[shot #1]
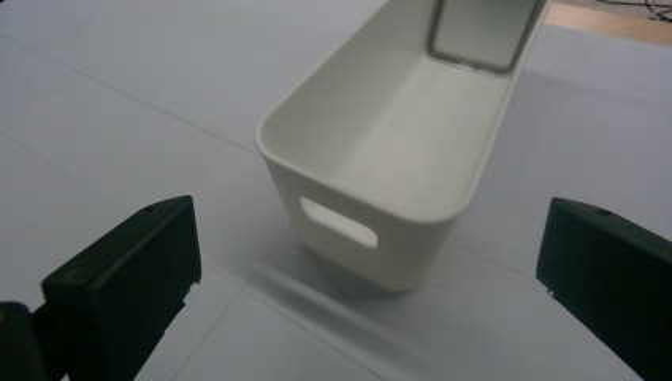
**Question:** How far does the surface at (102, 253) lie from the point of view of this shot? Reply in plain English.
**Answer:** Its depth is about 0.063 m.

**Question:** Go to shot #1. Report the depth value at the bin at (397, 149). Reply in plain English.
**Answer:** The bin at (397, 149) sits about 0.271 m away.

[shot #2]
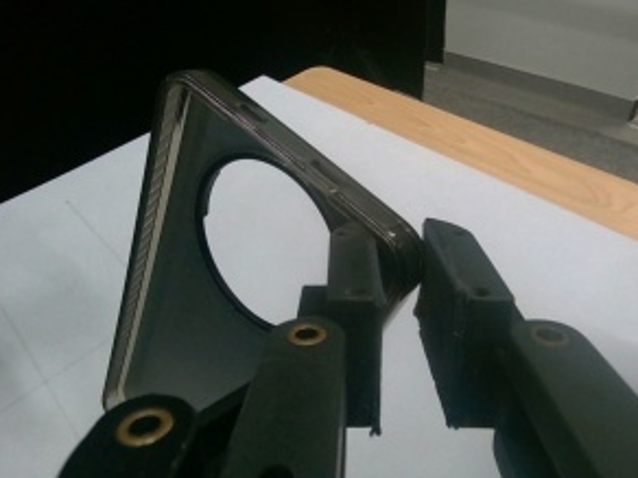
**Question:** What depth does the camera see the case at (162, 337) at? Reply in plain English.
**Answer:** Maybe 0.172 m.

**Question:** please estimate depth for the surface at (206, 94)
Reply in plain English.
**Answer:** Maybe 0.115 m.

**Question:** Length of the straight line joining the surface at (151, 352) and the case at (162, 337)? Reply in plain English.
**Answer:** Somewhere around 0.010 m.

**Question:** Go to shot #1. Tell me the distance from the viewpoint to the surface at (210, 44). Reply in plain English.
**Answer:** Maybe 0.383 m.

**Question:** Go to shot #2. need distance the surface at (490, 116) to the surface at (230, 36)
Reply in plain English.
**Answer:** roughly 0.960 m

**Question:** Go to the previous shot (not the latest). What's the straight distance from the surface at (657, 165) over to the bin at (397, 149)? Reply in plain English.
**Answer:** It comes to 0.191 m.

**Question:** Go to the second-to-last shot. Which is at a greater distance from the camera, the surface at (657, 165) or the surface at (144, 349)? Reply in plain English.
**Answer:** My answer is the surface at (657, 165).

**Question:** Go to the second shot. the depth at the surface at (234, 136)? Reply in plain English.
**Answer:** It's 0.113 m away.

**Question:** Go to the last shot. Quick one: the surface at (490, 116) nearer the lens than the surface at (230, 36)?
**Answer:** Nope.

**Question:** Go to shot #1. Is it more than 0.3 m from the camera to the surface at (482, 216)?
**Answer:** Nope.

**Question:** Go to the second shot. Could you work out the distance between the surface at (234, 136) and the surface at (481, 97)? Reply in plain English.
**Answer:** I'd say 1.857 m.

